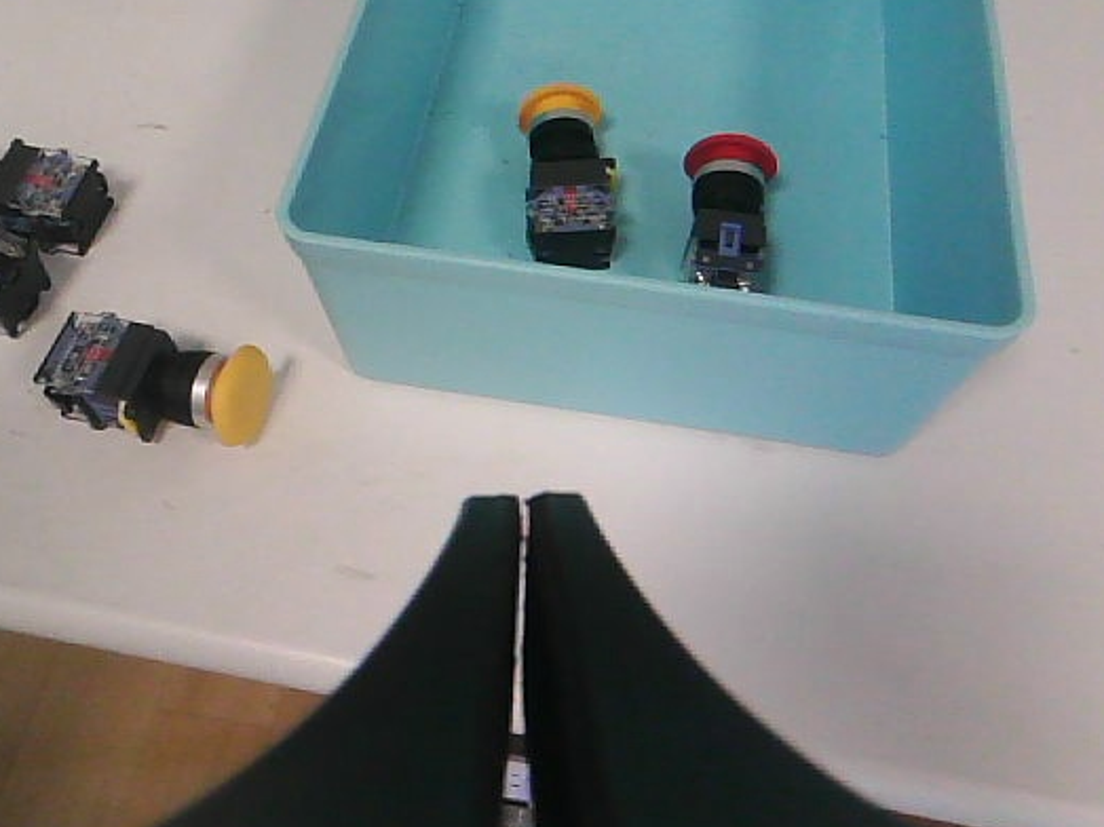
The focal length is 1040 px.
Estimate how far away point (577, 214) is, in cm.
42.5
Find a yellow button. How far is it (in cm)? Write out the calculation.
Position in the image: (241, 387)
Edge pixels: (239, 349), (239, 444)
Apparent span = 444 - 349 = 95 px
Real span ≈ 3.7 cm
Distance from the camera = focal length · real span / apparent span = 1040 · 3.7 / 95 = 40.5 cm
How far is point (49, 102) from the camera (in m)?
0.500
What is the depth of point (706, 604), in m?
0.372
